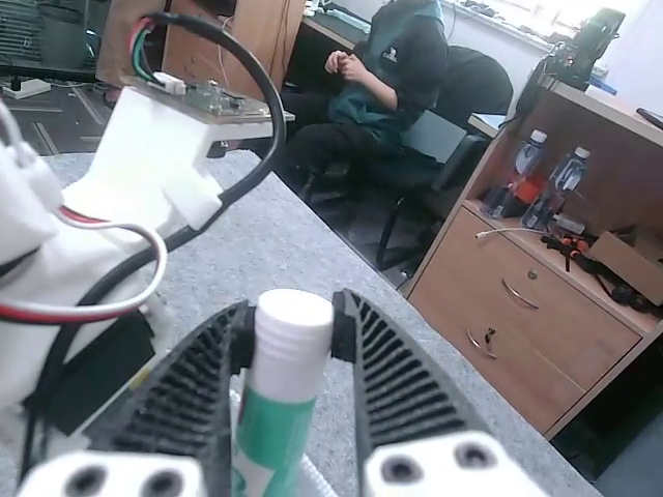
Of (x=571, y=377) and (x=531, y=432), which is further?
(x=571, y=377)

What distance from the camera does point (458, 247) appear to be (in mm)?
1152

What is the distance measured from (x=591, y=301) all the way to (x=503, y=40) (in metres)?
1.03

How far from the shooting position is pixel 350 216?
170.2 cm

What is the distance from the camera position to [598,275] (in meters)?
1.00

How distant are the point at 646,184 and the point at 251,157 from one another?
2.574 feet

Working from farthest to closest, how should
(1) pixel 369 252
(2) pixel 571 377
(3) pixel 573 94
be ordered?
(1) pixel 369 252, (2) pixel 571 377, (3) pixel 573 94

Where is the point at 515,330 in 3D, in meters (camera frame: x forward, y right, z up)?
(1.073, 0.433, -0.200)

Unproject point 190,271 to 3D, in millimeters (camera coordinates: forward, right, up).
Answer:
(480, -137, -30)

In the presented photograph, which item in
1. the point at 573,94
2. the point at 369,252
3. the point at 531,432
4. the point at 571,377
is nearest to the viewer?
the point at 531,432

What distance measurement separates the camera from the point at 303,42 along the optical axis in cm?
166.9

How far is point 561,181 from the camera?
1014 mm

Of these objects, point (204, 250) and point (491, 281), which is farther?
point (491, 281)

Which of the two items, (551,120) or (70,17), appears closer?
(551,120)

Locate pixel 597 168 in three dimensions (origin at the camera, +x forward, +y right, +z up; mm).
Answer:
(983, 566, 155)

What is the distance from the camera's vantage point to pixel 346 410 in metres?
0.41

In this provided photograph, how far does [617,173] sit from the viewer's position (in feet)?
3.16

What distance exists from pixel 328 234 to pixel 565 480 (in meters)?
0.37

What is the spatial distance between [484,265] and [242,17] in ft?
3.41

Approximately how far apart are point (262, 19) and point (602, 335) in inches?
51.11

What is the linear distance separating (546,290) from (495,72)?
2.178ft

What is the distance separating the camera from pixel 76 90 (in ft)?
5.89

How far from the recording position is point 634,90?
1350 millimetres
